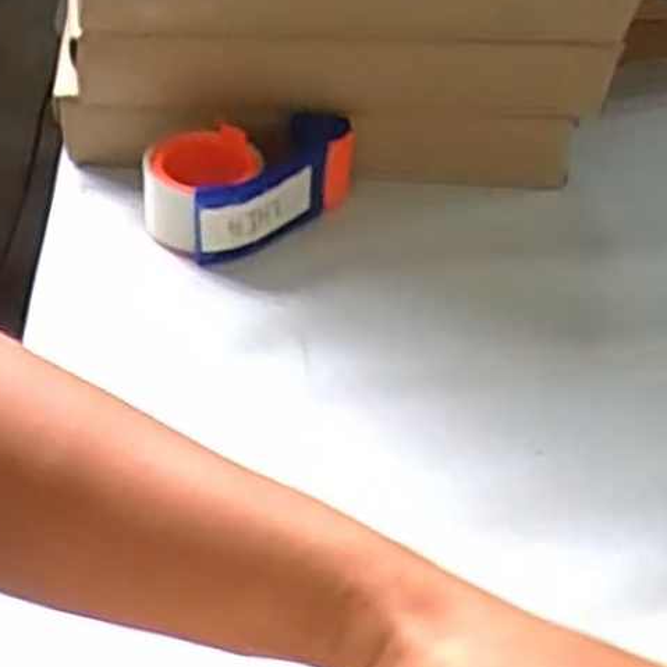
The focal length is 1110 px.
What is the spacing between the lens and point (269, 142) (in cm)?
80.2

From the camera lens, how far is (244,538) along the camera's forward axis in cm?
30.0

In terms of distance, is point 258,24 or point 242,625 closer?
point 242,625

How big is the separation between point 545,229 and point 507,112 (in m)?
0.094

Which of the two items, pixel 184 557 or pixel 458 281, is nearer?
pixel 184 557

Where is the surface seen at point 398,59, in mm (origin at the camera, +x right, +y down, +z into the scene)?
(45, -191, 777)

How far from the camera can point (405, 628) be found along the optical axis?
283mm

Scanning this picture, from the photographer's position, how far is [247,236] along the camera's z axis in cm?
75.6

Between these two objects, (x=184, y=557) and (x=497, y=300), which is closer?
(x=184, y=557)

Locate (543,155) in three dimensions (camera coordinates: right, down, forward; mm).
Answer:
(158, -135, 857)

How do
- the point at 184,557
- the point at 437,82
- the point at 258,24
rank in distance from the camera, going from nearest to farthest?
the point at 184,557, the point at 258,24, the point at 437,82

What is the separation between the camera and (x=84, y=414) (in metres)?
0.323

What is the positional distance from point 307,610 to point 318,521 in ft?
0.078

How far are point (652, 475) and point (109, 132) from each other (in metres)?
0.438

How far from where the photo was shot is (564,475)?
2.161 feet

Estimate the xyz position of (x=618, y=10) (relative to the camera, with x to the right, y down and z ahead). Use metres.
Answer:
(0.197, -0.224, 0.789)

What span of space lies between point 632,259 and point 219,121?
0.303 m

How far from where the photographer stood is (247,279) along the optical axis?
752mm

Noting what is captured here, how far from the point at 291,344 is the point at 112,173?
0.709ft

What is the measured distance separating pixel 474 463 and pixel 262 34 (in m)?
0.313

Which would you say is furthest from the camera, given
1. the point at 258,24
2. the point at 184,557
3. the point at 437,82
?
the point at 437,82

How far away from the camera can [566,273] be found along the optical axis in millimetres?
775

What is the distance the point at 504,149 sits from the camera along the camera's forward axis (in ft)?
2.782
